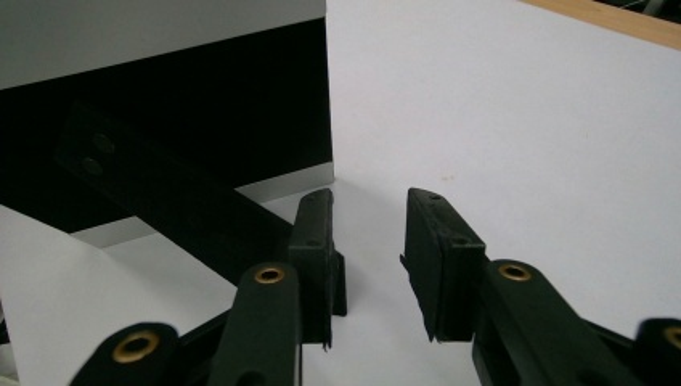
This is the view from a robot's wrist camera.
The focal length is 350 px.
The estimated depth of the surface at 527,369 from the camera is 5.1 cm.
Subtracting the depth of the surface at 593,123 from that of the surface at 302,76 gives -10.9 cm.
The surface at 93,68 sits 12.1 cm from the camera.
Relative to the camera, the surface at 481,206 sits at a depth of 22.0 cm.
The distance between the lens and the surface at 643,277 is 18.6 cm.
